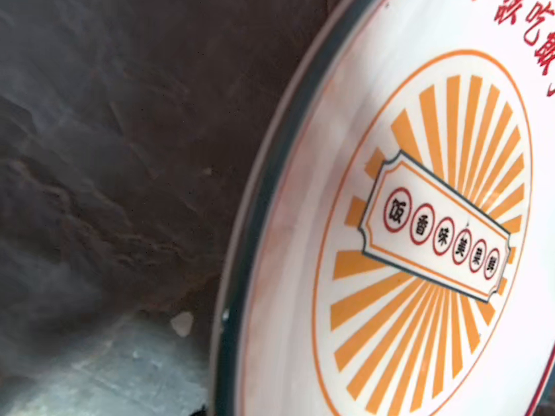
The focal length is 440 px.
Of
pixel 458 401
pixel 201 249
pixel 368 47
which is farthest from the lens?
pixel 458 401

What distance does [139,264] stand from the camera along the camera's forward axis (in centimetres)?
11.7

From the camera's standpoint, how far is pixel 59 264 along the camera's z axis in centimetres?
10.9

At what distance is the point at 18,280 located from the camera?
0.106 meters

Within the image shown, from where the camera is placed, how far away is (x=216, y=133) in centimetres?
11.8

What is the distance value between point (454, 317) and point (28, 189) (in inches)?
5.40

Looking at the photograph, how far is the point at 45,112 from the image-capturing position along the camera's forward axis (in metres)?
0.099

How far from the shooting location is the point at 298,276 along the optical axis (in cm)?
11.0

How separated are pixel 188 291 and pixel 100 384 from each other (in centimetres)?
2.7

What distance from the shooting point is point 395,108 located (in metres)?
0.119

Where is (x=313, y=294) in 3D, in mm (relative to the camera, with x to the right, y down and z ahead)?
(10, 21, 117)

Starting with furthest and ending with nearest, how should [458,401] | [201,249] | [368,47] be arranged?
1. [458,401]
2. [201,249]
3. [368,47]

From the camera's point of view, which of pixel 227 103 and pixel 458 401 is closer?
pixel 227 103

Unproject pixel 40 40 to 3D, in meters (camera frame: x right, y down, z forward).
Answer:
(-0.044, -0.031, 0.096)

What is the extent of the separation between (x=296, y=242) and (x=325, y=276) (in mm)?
19

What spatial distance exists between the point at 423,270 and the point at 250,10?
93 millimetres

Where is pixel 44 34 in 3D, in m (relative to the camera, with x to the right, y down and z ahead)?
(-0.044, -0.032, 0.096)

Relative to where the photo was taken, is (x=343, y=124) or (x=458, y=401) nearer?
(x=343, y=124)

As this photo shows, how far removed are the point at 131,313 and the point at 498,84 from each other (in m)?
0.129

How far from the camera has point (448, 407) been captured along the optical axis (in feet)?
0.550

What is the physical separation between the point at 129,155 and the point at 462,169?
0.102 meters

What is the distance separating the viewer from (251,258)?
0.303 ft
